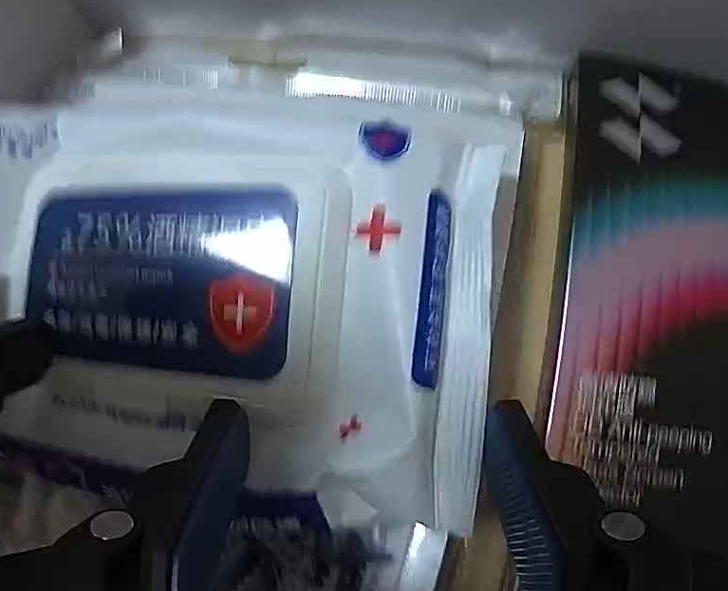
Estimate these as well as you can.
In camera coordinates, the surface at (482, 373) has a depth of 123 mm.
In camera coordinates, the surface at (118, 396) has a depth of 127 mm.
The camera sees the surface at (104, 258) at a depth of 132 mm.
